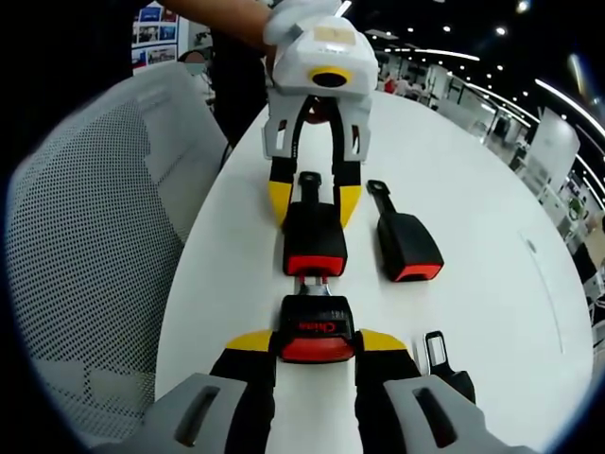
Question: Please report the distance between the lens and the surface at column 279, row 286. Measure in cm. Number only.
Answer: 16.6

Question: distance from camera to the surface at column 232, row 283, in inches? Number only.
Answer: 6.4

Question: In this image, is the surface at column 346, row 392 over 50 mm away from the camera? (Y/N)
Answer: Y

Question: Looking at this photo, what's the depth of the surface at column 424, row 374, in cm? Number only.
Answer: 11.5

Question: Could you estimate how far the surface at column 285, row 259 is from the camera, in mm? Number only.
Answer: 156

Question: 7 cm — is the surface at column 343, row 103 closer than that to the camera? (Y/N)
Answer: N

